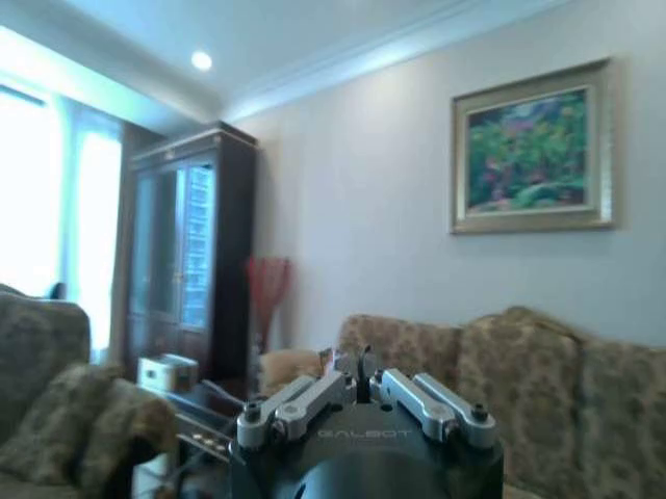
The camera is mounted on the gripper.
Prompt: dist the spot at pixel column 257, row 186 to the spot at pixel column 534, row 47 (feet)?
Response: It comes to 7.5 feet.

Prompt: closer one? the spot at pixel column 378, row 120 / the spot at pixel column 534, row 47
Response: The nearer one is the spot at pixel column 534, row 47.

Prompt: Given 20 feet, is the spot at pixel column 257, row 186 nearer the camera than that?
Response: yep

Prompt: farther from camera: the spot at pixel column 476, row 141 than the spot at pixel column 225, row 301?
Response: nope

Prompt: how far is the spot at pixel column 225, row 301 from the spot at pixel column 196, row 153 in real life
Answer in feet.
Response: About 3.4 feet, straight-line.

